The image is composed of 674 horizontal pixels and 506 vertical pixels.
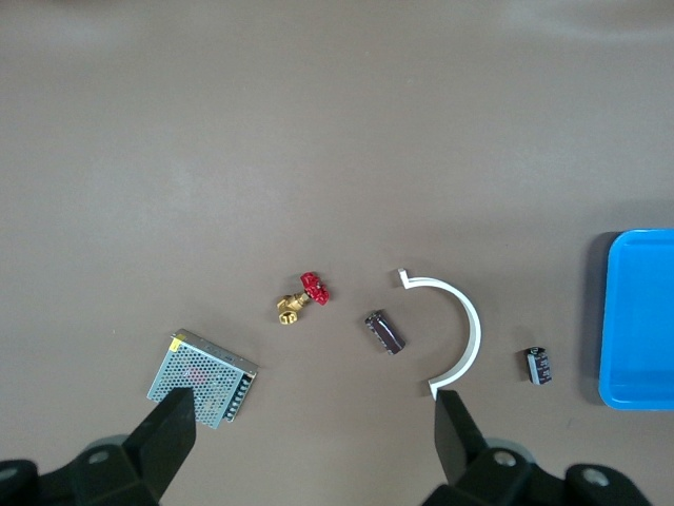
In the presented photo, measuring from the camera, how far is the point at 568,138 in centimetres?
57.8

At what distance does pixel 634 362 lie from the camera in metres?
0.61

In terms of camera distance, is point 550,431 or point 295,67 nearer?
point 295,67

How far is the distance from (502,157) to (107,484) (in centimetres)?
59.7

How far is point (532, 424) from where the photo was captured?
62.6cm

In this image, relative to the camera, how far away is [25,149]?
56.9 centimetres

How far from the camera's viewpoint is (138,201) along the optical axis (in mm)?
579

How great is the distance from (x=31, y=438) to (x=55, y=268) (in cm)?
26.7

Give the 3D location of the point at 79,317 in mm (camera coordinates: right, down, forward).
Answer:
(-385, 89, 597)

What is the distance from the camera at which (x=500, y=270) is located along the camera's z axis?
0.60 metres

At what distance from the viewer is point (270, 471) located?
62.9 centimetres

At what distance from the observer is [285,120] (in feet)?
1.87

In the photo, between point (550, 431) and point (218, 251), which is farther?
point (550, 431)

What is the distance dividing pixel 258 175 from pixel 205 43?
19.2 cm

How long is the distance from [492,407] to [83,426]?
625mm

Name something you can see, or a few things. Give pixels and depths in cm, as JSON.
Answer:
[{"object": "blue tray", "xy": [638, 316], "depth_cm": 60.6}, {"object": "black electrolytic capacitor", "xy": [538, 366], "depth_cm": 58.8}]

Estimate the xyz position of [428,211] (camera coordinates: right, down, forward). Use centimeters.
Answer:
(12.6, -6.6, 58.7)
